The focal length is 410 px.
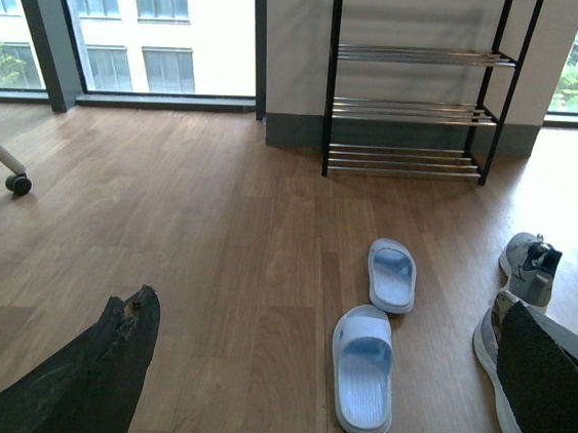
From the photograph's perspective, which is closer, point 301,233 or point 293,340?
point 293,340

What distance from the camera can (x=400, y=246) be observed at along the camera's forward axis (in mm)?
898

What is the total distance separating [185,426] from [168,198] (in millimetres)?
670

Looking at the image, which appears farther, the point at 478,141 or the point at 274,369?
the point at 478,141

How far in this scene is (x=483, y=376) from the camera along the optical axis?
68.7 centimetres

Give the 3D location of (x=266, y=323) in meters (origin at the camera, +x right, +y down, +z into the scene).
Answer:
(-0.042, 0.200, 0.763)

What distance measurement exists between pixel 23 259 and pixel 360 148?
1052 mm

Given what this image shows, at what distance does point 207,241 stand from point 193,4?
119.3 centimetres

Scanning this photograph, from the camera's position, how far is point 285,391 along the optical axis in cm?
65.2

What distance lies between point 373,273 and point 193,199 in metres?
0.546

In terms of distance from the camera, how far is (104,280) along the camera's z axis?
0.847 m

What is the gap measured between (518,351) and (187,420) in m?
0.618

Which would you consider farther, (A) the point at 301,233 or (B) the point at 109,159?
(B) the point at 109,159

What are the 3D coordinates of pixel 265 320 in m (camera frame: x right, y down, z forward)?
(-0.044, 0.195, 0.767)

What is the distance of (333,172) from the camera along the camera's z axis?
1.269 meters

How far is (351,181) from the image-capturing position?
4.021 ft

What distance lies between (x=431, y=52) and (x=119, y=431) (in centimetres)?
126.7

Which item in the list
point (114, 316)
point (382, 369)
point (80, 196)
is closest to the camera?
point (114, 316)

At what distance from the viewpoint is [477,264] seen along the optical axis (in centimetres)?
92.1

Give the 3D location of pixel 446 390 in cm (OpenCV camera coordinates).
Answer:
(25.5, 28.3, 66.4)

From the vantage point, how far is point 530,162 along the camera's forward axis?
1364mm

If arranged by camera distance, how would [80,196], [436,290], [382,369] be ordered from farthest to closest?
1. [80,196]
2. [436,290]
3. [382,369]

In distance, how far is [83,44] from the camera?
1786mm
